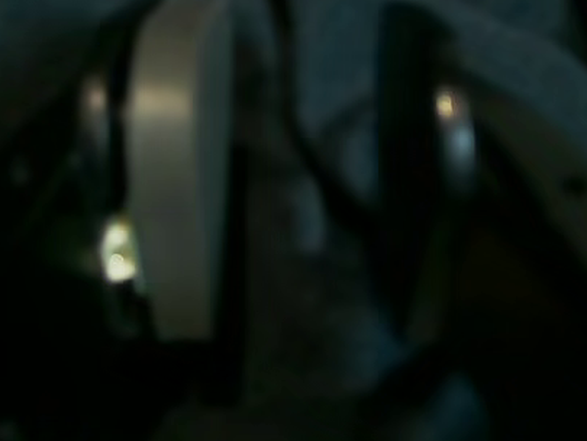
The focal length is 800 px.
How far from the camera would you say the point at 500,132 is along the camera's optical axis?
0.084 m

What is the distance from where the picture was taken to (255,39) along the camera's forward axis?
136mm

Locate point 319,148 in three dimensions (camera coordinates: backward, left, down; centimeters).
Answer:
(-13.1, -0.4, -1.2)

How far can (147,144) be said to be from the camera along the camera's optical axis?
0.086 m

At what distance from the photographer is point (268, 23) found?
0.447ft

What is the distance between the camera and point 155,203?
3.50 inches

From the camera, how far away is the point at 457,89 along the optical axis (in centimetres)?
8.9

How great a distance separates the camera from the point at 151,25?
91 mm

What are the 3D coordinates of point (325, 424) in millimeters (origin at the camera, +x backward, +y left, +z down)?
(-127, -5, 30)

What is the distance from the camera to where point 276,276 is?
0.130 m

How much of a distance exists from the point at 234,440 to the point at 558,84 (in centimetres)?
8.0

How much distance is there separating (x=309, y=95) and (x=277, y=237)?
2.4 cm

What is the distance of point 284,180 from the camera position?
0.436 ft

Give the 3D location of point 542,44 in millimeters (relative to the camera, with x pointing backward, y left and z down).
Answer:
(-140, -45, -32)
